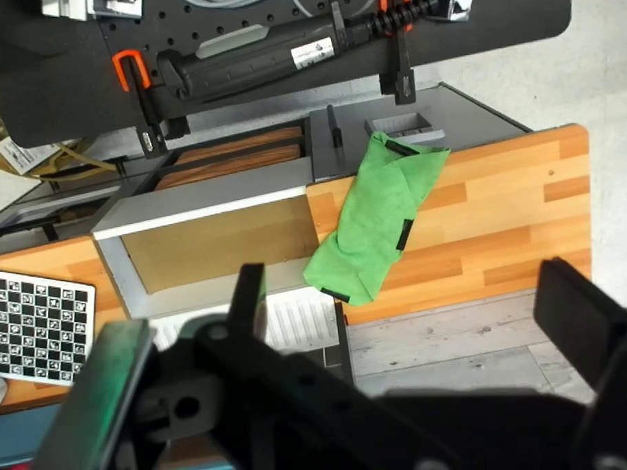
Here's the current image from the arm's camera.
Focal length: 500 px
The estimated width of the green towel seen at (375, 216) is 10.6 cm.
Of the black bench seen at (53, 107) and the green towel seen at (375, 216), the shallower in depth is the black bench.
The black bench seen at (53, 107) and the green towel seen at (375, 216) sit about 43.7 cm from each other.
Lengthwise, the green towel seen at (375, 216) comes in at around 25.8 cm.
